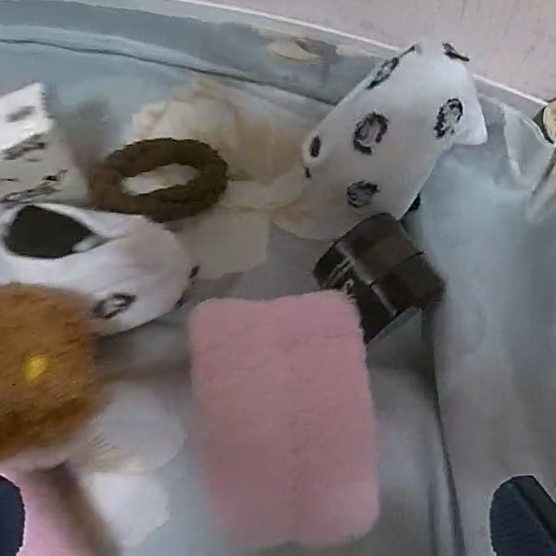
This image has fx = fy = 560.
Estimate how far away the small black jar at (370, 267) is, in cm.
14.1
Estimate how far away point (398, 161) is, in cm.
13.8
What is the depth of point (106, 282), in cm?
13.0
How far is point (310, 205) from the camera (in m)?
0.165
